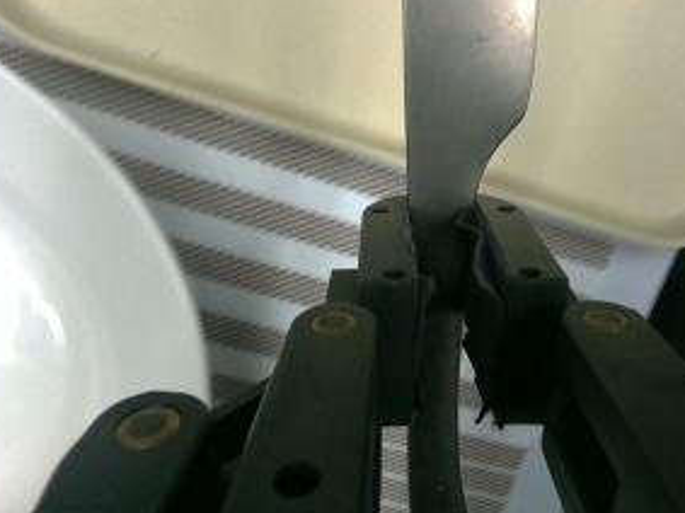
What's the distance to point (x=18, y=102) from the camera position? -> About 148 mm
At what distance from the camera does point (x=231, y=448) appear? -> About 70 mm
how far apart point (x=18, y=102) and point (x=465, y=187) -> About 123 mm
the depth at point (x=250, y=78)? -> About 173 mm
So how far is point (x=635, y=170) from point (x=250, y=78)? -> About 137 mm
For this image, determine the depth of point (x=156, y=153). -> About 182 mm
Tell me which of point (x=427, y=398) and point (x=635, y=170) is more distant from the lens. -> Point (x=635, y=170)
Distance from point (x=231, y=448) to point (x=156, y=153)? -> About 135 mm
